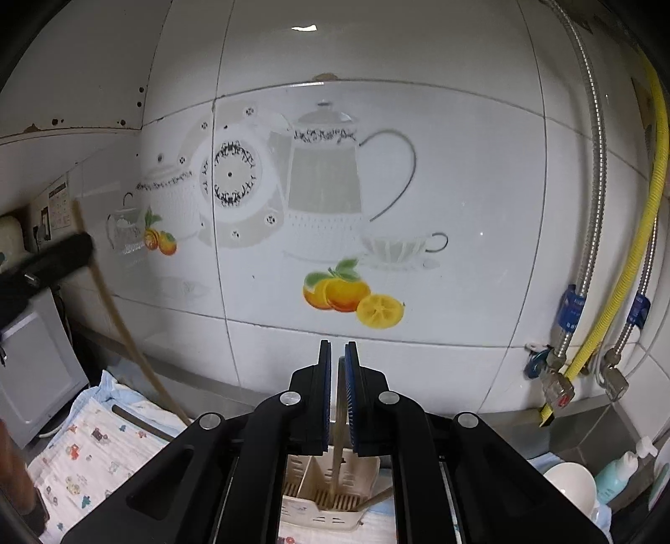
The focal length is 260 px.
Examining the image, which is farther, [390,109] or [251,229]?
[251,229]

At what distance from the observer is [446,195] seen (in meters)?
0.199

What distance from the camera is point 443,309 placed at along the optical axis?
23.7 cm

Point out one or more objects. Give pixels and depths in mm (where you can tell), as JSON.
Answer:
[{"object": "yellow hose", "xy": [645, 234]}, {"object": "bottle", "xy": [620, 473]}, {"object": "grey appliance", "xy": [34, 368]}, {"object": "white bowl", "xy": [569, 481]}, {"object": "holder", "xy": [293, 468], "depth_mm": 251}, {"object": "patterned cloth", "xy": [83, 452]}]

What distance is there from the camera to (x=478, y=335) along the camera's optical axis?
240 millimetres

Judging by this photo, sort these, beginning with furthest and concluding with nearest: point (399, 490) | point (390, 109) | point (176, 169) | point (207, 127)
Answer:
point (176, 169)
point (207, 127)
point (390, 109)
point (399, 490)

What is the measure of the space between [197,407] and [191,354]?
0.297 feet

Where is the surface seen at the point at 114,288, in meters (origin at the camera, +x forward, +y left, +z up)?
(0.320, 0.375, -0.006)

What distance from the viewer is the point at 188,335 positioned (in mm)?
314

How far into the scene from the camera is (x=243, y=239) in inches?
9.72

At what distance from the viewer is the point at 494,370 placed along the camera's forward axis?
252 millimetres

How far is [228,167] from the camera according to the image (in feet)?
0.726

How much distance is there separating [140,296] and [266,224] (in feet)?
0.829

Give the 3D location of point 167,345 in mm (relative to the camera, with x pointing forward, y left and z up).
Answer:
(335, 261, -96)

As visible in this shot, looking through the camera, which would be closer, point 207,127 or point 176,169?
point 207,127

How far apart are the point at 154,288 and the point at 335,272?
0.845 ft

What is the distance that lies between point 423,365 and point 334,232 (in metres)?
0.172

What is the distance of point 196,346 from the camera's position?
1.044 ft
